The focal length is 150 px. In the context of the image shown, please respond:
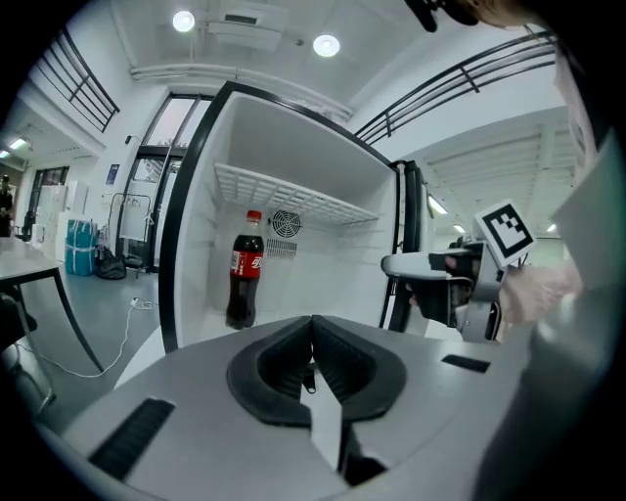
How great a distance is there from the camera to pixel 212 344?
6.0 centimetres

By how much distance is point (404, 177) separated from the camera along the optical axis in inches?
12.12

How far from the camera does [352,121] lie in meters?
3.08

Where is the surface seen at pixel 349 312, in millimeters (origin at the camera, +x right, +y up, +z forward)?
(106, -183, 383)

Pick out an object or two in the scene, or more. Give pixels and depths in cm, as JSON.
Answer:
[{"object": "bottle", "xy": [245, 271], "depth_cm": 26.1}]

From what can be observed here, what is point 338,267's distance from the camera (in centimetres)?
45.2

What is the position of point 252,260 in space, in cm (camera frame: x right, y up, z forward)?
(-11.1, -2.6, 26.7)

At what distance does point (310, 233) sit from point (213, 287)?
306mm

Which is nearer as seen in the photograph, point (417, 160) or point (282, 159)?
point (282, 159)

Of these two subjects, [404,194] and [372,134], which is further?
[372,134]

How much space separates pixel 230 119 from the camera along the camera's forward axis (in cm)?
17.4

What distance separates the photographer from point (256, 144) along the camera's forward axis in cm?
24.2

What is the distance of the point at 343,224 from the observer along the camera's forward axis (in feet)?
1.50

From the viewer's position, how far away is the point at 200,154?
0.463 feet

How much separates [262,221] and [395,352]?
1.282ft

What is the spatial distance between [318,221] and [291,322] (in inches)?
15.21

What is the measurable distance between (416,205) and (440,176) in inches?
118.92

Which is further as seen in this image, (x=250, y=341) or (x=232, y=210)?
(x=232, y=210)
